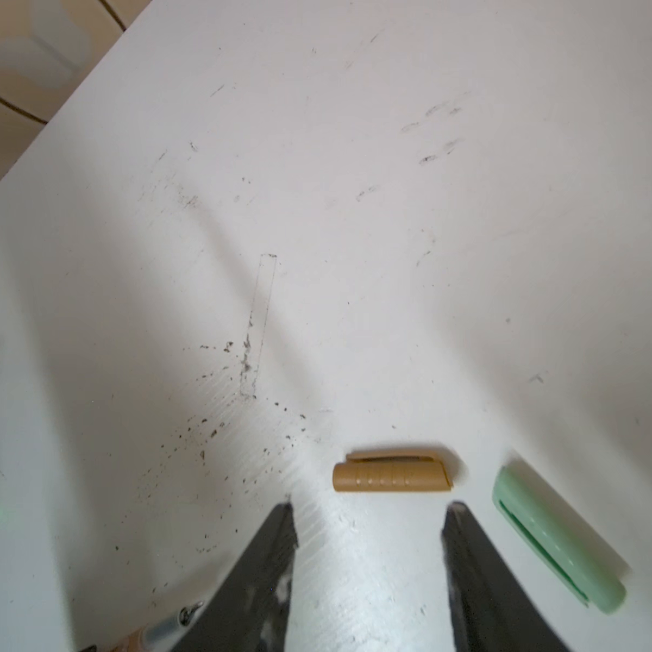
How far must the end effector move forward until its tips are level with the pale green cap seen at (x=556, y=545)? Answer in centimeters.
About 3.1 cm.
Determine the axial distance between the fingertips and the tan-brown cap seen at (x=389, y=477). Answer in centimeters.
About 6.2 cm.
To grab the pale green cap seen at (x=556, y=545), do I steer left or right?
Right.
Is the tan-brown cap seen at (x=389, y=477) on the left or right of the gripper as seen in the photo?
Right.
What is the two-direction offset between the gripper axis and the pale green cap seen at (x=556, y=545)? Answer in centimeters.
Right 7.8 cm, then down 5.7 cm.
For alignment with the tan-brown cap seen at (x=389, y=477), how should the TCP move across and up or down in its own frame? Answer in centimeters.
Right 1.2 cm, then down 5.6 cm.
